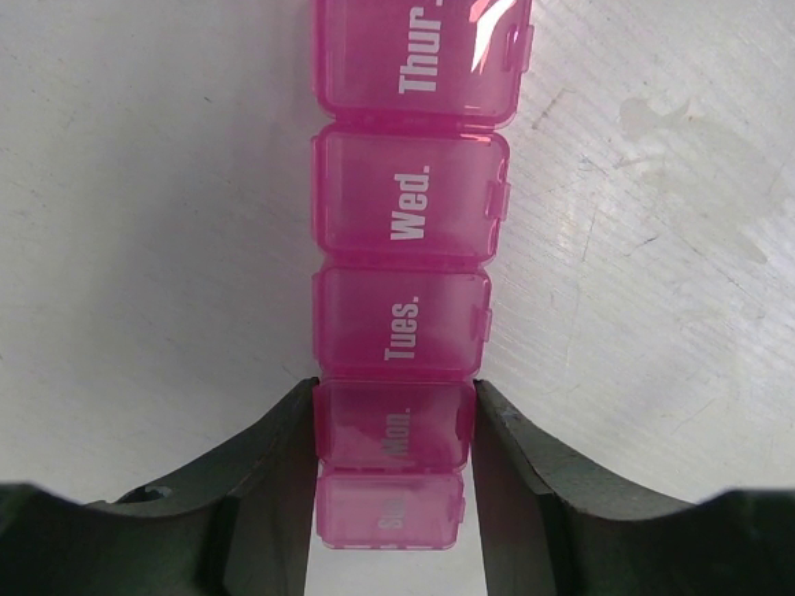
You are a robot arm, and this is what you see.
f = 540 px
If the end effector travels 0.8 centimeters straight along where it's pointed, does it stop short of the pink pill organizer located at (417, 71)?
Yes.

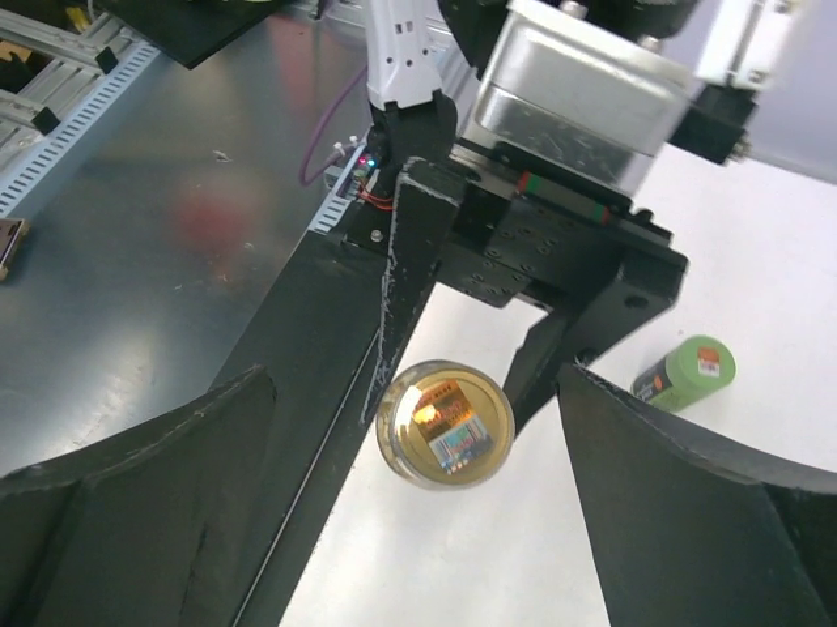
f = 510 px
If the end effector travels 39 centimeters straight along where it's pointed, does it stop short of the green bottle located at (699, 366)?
No.

